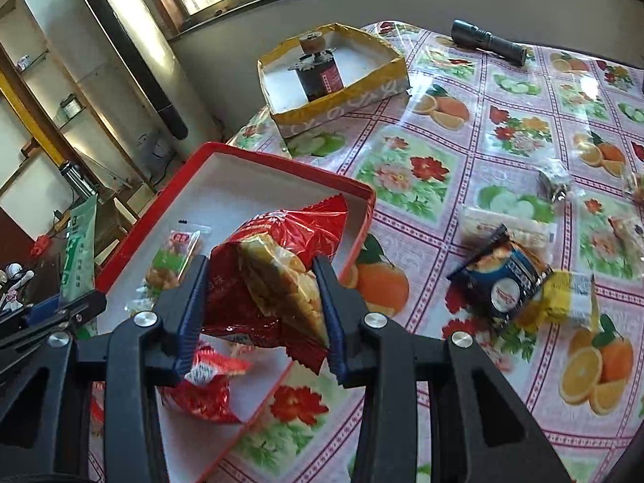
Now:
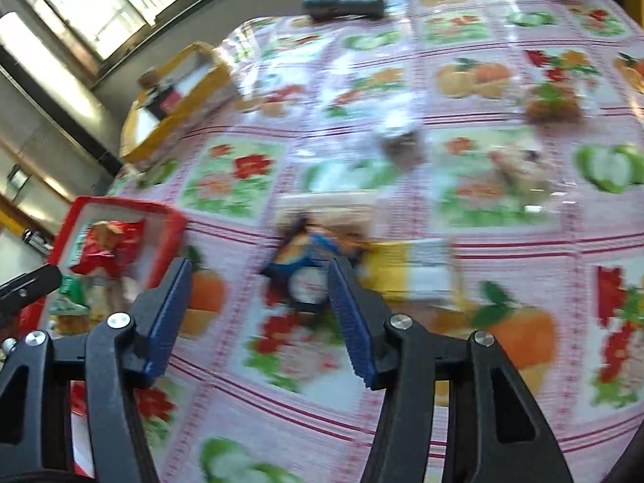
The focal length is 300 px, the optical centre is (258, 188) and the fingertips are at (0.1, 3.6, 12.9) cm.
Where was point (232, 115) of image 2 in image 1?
[401, 111]
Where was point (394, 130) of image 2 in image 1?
[558, 178]
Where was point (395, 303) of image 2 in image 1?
[558, 319]
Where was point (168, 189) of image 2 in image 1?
[339, 166]
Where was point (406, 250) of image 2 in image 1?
[570, 279]
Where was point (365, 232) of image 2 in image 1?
[540, 257]
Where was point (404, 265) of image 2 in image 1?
[569, 290]
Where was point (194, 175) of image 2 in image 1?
[369, 160]
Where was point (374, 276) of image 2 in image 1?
[549, 296]
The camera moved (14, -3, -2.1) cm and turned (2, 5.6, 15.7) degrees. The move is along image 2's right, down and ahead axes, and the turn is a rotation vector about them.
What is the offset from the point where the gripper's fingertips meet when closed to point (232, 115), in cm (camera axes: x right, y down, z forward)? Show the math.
Match in image 1: (401, 111)
Lens distortion: too large to triangulate
Estimated depth ≈ 35.6 cm
Right of the camera ≈ -3.1 cm
Down from the camera ≈ -9.0 cm
From the fingertips = (right, down, depth) - fingertips = (-3.1, -9.0, 35.6) - (0.1, 3.6, 12.9) = (-3.2, -12.6, 22.7) cm
Between the fingers? no
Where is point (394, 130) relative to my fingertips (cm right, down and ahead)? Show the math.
Match in image 1: (558, 178)
Lens distortion: too large to triangulate
Estimated depth ≈ 22.0 cm
Right of the camera ≈ 11.0 cm
Down from the camera ≈ -4.7 cm
From the fingertips = (right, down, depth) - fingertips = (11.0, -4.7, 22.0) - (0.1, 3.6, 12.9) = (10.9, -8.3, 9.1) cm
Between the fingers? no
